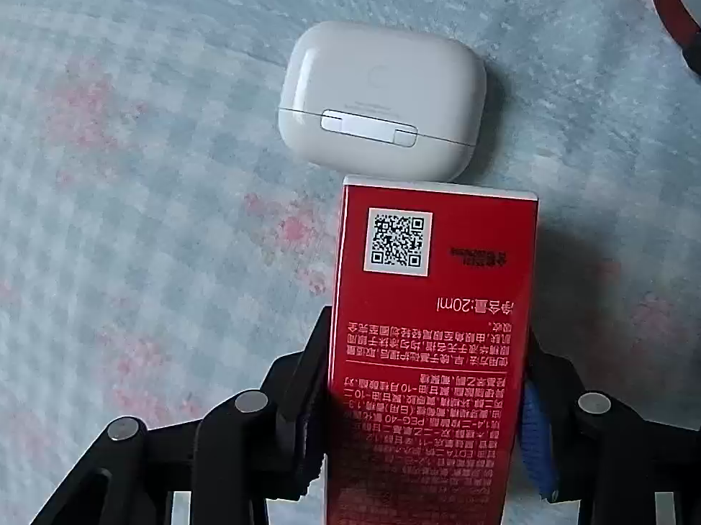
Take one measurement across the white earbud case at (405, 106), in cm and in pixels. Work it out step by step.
Real span ≈ 6.2 cm
Edge pixels: (282, 88), (482, 118)
Apparent span = sqrt((482 - 282)^2 + (118 - 88)^2) = 202 px
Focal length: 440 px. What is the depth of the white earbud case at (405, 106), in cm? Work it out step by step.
Distance = focal length * real span / apparent span = 440 * 6.2 / 202 = 13.5 cm
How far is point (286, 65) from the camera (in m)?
0.134
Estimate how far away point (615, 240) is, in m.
0.136
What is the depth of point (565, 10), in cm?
13.3
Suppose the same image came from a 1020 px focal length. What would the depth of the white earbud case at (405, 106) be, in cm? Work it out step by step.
Distance = focal length * real span / apparent span = 1020 * 6.2 / 202 = 31.3 cm
